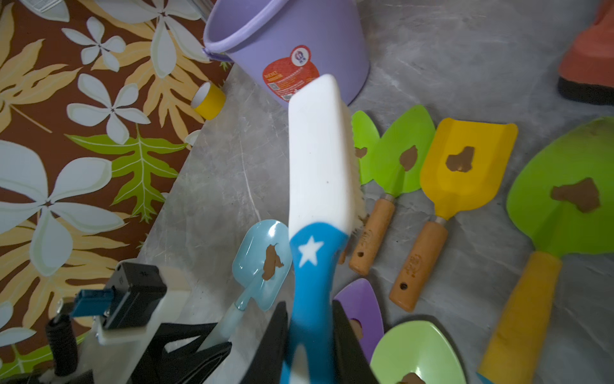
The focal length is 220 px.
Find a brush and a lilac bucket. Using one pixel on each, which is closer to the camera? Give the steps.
Brush: at (327, 203), depth ≈ 9.7 cm
Lilac bucket: at (288, 40), depth ≈ 24.2 cm
Comparison: 9.7 < 24.2
Closer: brush
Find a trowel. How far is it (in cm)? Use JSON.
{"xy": [263, 260], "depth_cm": 26.2}
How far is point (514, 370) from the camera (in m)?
0.140
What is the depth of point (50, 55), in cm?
43.1
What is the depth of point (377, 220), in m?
0.232
